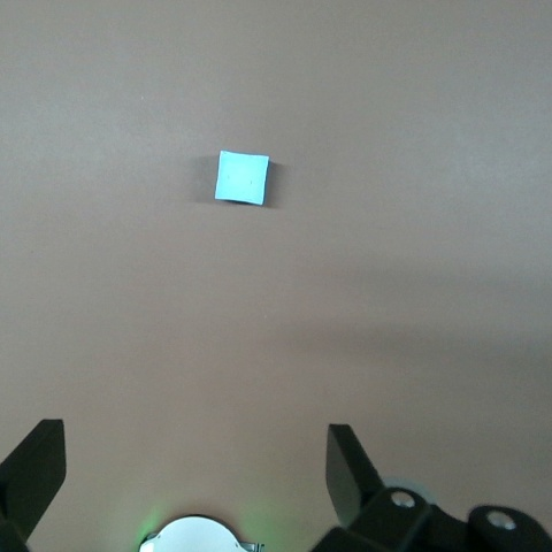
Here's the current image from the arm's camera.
- Give me the width of the blue block, please.
- 0.059 metres
- In this picture, how far from the camera is the blue block?
- 0.554 metres
